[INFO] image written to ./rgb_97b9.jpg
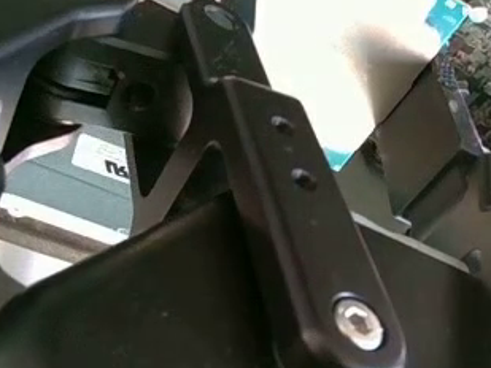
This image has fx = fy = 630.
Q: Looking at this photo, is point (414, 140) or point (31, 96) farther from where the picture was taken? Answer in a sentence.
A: It's point (414, 140).
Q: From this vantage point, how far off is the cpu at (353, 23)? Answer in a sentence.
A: Its depth is about 0.160 metres.
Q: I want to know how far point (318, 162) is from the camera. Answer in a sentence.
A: The camera is 0.095 metres from point (318, 162).
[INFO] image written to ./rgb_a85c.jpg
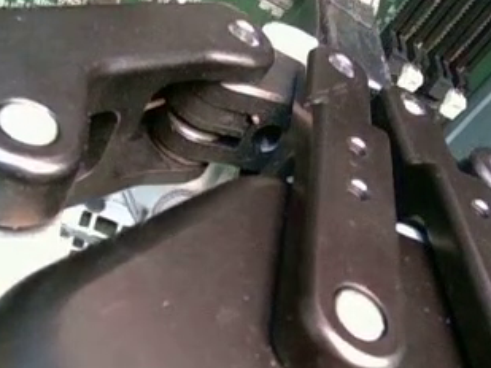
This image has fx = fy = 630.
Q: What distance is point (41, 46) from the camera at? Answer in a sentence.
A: It's about 0.096 metres away.
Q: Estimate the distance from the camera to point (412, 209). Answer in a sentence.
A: It's roughly 0.112 metres from the lens.
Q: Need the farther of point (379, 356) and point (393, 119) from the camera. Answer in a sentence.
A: That's point (393, 119).
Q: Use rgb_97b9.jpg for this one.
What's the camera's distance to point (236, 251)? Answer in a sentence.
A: Its depth is about 0.084 metres.
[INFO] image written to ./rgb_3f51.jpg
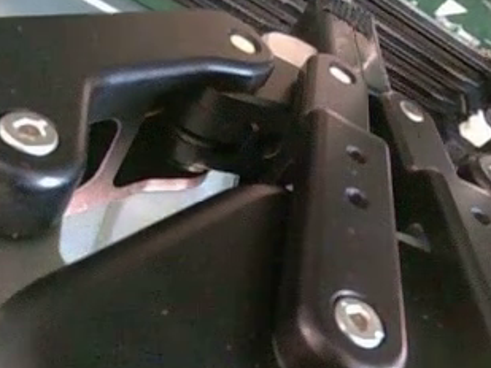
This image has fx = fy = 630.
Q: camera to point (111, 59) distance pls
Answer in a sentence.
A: I'd estimate 0.104 metres.
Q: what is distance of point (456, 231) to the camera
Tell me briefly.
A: Depth: 0.101 metres.
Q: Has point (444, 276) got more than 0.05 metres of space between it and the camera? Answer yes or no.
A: yes
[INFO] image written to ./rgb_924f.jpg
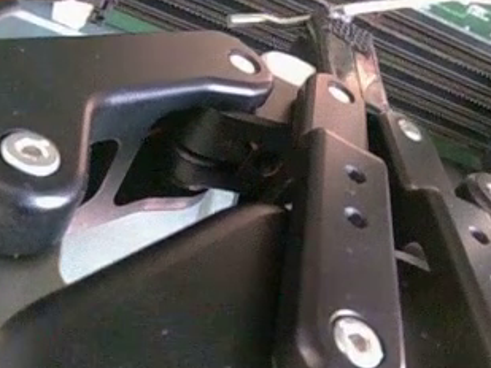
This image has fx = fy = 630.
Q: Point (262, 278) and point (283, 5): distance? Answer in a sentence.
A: That's roughly 0.104 metres.
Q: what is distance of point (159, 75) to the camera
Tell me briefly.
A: Depth: 0.109 metres.
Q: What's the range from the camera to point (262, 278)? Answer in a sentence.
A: It's about 0.084 metres away.
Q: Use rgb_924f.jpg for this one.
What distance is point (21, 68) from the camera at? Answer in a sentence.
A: It's roughly 0.094 metres from the lens.
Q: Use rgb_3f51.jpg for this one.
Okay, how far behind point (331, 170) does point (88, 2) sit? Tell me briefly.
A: Around 0.083 metres, I think.
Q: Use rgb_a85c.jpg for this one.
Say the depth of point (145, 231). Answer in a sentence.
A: Point (145, 231) sits about 0.082 metres away.
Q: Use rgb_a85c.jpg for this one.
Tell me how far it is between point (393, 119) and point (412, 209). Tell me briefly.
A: Best guess: 0.023 metres.
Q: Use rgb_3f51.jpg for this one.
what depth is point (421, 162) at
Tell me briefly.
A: Roughly 0.119 metres.
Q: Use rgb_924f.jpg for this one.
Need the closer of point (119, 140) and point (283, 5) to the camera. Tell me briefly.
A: point (119, 140)
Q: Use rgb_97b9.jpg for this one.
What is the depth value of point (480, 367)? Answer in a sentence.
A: The camera is 0.088 metres from point (480, 367).
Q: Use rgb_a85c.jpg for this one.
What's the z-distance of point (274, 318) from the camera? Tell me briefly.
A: About 0.076 metres.
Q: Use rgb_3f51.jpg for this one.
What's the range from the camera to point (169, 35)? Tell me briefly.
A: Somewhere near 0.117 metres.
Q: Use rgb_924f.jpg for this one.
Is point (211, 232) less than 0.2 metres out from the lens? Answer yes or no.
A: yes
